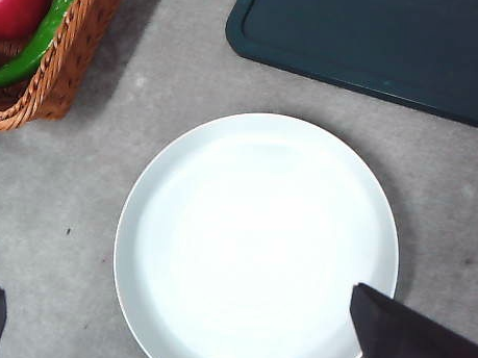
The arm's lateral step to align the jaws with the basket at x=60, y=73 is 9.4 centimetres to the left.
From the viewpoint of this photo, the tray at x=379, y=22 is 31.7 centimetres away.
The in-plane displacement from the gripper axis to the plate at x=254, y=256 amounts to 5.0 centimetres to the right and 8.3 centimetres down.
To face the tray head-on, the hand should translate 13.5 centimetres to the right and 6.1 centimetres up.
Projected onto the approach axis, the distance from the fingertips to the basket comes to 28.1 centimetres.
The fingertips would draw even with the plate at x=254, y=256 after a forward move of 16.9 centimetres.
